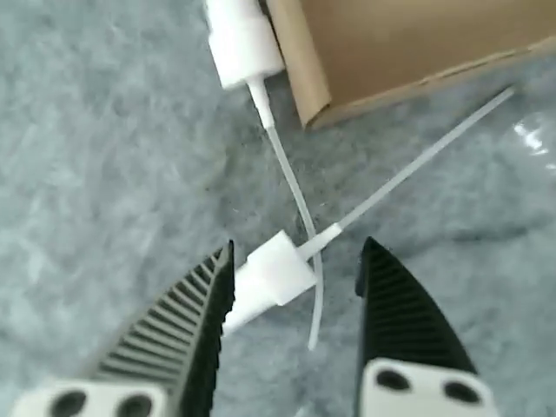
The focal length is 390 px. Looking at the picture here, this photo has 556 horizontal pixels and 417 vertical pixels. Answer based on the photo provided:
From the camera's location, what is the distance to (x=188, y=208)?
159 millimetres

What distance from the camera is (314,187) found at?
15.6 cm

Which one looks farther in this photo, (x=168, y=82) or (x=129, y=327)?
(x=168, y=82)

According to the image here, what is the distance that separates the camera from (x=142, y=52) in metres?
0.16

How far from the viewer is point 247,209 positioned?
158 mm

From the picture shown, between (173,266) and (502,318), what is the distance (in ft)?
0.44

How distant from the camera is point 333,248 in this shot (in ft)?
0.52

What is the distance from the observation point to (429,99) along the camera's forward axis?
0.15m

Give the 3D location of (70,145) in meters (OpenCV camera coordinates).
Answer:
(-0.084, -0.027, 0.161)

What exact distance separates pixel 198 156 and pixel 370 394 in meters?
0.11

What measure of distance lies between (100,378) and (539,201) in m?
0.16

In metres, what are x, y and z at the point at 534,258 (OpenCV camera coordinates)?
(0.101, 0.018, 0.154)

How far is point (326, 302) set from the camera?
159 millimetres

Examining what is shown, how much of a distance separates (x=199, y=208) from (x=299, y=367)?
0.252 feet

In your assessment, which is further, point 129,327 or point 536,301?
point 536,301

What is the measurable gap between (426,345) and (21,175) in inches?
6.46

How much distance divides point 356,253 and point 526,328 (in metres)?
0.07

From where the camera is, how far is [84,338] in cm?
16.3

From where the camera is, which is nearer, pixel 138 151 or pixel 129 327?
pixel 129 327

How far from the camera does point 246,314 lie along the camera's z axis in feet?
0.47

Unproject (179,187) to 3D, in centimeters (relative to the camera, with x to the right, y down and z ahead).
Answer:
(-4.0, -1.0, 15.9)
